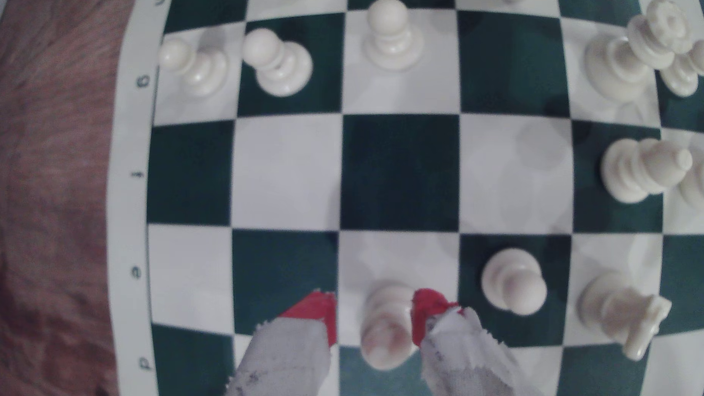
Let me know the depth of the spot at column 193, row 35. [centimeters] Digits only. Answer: 16.0
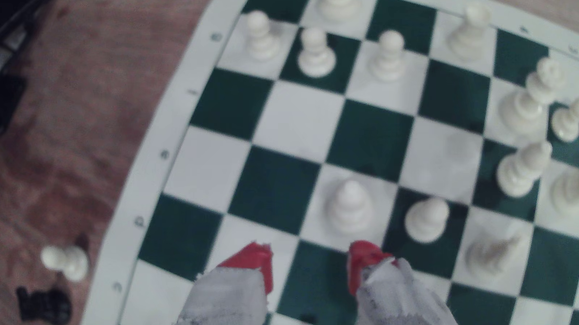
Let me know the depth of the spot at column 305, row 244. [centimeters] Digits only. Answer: 20.4
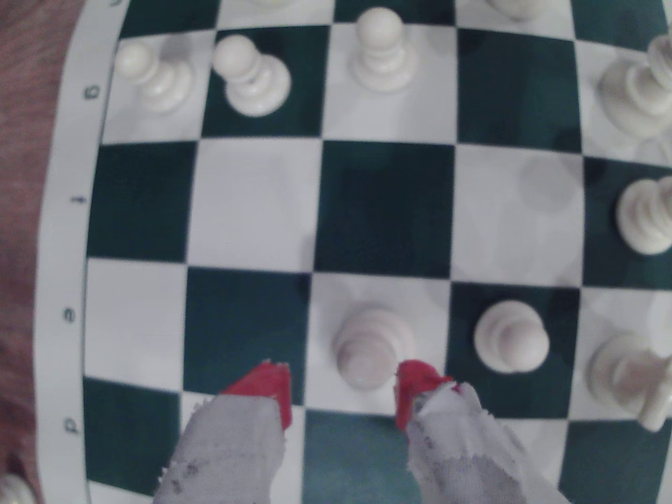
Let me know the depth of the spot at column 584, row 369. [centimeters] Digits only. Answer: 14.4
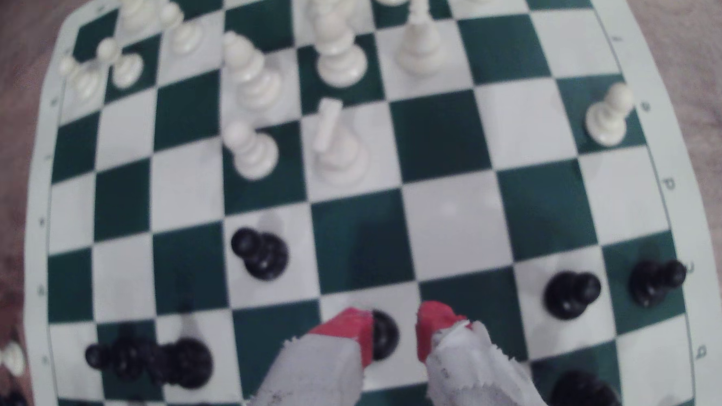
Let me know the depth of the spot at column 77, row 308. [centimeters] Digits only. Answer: 20.2
